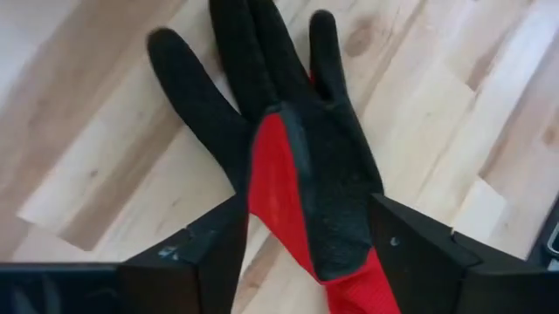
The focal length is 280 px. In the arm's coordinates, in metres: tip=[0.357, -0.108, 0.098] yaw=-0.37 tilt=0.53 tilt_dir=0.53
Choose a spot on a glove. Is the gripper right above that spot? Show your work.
Glove: at (288, 147)
Spot straight below the gripper: (265, 197)
Gap right in the image: about 0.010 m
Gap up in the image: about 0.027 m
Image right, in the arm's axes = (cos(yaw), sin(yaw)) = (cos(-0.37), sin(-0.37)) = (0.932, -0.362)
Image up, in the arm's axes = (-sin(yaw), cos(yaw)) = (0.362, 0.932)
Move = gap right * image right + gap up * image up = 0.010 * (0.932, -0.362) + 0.027 * (0.362, 0.932) = (0.019, 0.022) m
Target = tip + move = (0.357, -0.108) + (0.019, 0.022) = (0.376, -0.086) m
Length of the move = sqrt(0.019^2 + 0.022^2) = 0.029 m
Lined up (within 0.02 m)? 0.029 >= 0.02, so no
